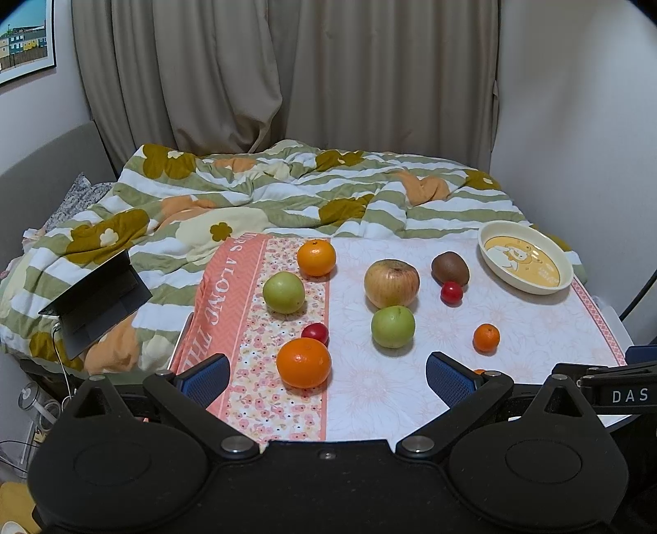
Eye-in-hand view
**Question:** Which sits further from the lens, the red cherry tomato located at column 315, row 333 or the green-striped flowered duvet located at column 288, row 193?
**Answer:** The green-striped flowered duvet

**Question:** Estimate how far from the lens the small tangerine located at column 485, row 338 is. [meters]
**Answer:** Roughly 0.34 m

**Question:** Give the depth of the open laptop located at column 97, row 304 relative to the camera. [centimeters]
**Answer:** Roughly 67 cm

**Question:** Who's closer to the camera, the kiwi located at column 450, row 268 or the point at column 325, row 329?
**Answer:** The point at column 325, row 329

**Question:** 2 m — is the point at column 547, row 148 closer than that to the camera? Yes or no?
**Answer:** Yes

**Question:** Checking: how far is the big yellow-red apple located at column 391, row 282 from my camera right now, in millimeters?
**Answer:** Roughly 373 mm

